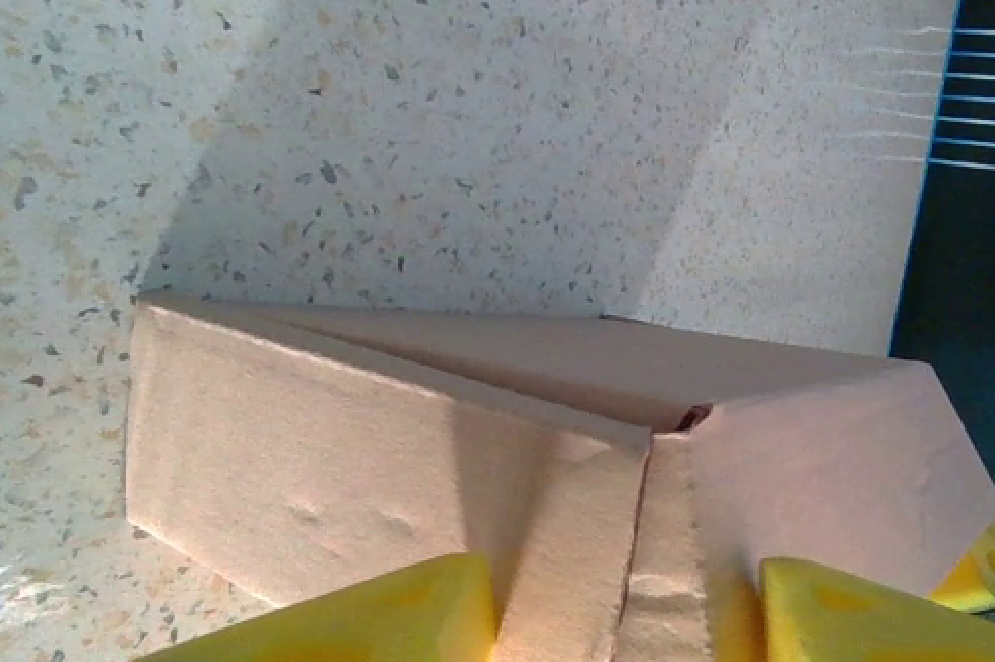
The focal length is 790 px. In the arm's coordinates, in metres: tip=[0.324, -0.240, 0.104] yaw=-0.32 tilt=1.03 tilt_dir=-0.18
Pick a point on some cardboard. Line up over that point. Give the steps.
Cardboard: at (628, 464)
Where the gripper would land: (617, 595)
Error right in the image ≈ 0.000 m
Error up in the image ≈ 0.018 m
Image right, in the arm's axes = (cos(yaw), sin(yaw)) = (cos(-0.32), sin(-0.32)) = (0.949, -0.315)
Image up, in the arm's axes = (-sin(yaw), cos(yaw)) = (0.315, 0.949)
Move = error right * image right + error up * image up = 0.000 * (0.949, -0.315) + 0.018 * (0.315, 0.949) = (0.006, 0.017) m
Goal = tip + move = (0.324, -0.240) + (0.006, 0.017) = (0.330, -0.223) m
Distance to move = sqrt(0.006^2 + 0.017^2) = 0.018 m
Lined up to begin with (within 0.02 m)? 0.018 < 0.02, so yes
